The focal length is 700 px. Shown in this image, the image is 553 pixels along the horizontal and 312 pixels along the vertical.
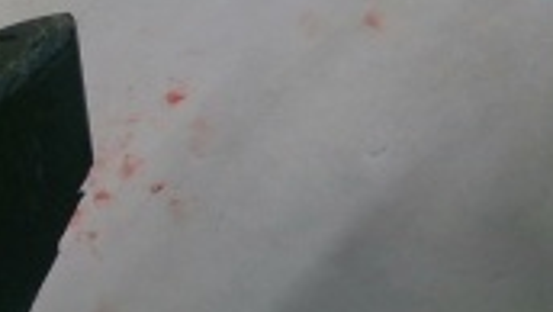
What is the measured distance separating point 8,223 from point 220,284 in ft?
0.204

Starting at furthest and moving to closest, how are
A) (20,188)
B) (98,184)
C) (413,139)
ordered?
(98,184) → (413,139) → (20,188)

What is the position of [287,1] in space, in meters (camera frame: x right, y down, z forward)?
(0.003, -0.034, 0.154)

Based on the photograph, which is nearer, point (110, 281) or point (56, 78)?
point (56, 78)

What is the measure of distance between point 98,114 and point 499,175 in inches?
3.51

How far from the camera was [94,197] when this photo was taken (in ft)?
0.492

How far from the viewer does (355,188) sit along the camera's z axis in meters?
0.129

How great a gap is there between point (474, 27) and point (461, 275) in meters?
0.049

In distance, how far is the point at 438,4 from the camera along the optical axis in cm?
13.9

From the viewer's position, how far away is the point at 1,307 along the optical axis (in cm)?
7.3

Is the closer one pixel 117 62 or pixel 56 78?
pixel 56 78

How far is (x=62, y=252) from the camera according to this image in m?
0.147

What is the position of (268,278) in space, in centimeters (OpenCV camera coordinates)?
(-0.1, 2.2, 12.8)

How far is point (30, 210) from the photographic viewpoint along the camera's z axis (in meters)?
0.080

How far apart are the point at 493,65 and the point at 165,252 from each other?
7.2 cm

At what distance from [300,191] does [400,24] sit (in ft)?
0.131

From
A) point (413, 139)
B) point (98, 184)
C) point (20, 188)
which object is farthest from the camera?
point (98, 184)

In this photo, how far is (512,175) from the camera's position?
120 millimetres

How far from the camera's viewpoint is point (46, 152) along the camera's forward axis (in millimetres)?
85

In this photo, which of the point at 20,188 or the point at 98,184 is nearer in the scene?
the point at 20,188

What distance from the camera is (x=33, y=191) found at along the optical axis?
0.265 ft

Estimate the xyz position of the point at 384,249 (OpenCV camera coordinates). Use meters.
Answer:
(0.019, 0.016, 0.123)
